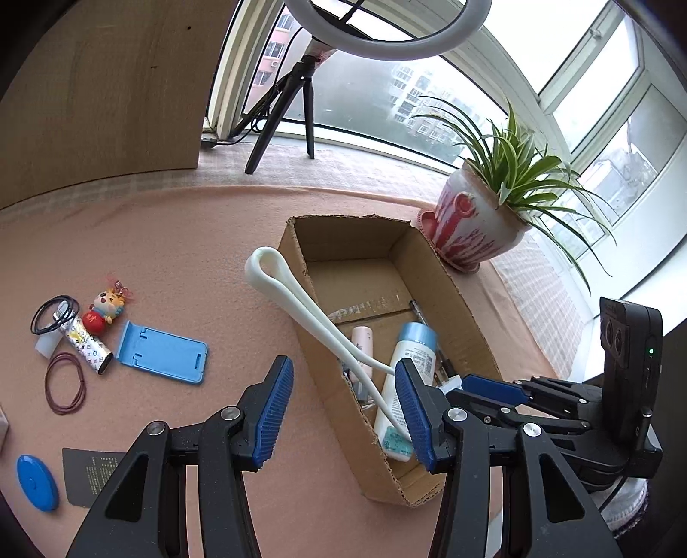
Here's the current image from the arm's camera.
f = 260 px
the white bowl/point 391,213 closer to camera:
can't see any white bowl
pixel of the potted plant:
472,228
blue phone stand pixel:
163,350
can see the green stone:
false
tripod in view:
true
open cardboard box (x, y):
451,296
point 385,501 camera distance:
0.153 metres
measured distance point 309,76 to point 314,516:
0.512 metres
